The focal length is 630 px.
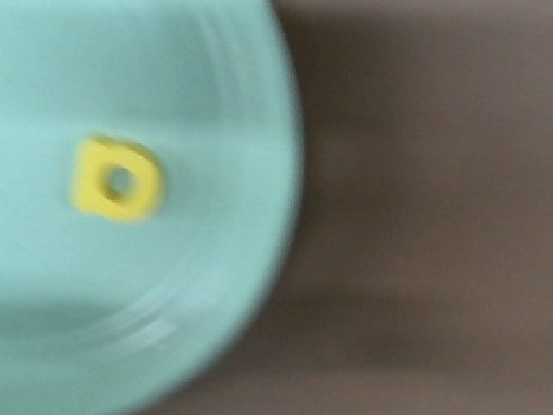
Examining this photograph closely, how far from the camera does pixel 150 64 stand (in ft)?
0.591

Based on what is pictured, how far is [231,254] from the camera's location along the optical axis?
188 mm

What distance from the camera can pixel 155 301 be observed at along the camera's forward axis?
0.202m

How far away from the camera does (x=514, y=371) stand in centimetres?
22.7

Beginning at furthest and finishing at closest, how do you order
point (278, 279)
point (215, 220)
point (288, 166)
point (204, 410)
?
point (204, 410)
point (278, 279)
point (215, 220)
point (288, 166)

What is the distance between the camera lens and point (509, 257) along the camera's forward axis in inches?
8.26

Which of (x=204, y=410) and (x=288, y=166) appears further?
(x=204, y=410)

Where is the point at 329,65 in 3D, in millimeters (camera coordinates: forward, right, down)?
(187, 15, -42)

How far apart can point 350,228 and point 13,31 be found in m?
0.117

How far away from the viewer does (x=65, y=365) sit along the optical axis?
8.14 inches

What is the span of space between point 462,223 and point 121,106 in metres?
0.114

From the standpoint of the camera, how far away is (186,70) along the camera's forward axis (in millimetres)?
179

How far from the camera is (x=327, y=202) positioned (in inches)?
7.99

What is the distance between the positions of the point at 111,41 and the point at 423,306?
132 millimetres

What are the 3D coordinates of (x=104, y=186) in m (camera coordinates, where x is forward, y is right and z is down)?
(0.190, -0.052, -0.006)

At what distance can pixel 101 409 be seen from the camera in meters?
0.200

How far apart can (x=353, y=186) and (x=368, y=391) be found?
0.262ft

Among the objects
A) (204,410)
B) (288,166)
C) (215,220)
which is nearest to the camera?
(288,166)

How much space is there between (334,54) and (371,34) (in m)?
0.012

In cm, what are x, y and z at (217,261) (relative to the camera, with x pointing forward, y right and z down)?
(19.1, -1.8, 1.6)

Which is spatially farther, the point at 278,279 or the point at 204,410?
the point at 204,410

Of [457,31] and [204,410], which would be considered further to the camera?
[204,410]

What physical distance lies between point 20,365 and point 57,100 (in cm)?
9.0
